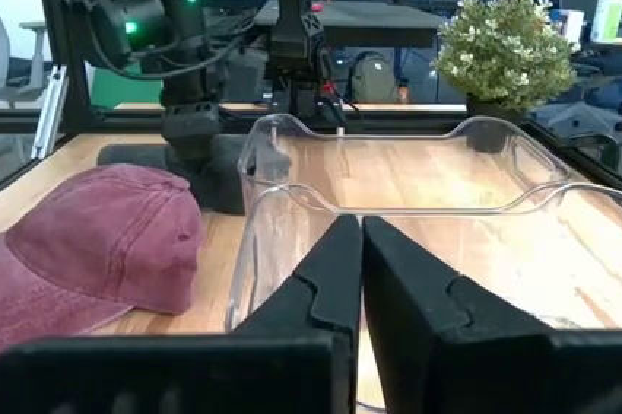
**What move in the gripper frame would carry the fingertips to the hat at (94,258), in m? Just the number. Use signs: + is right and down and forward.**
(-0.182, 0.144, 0.207)

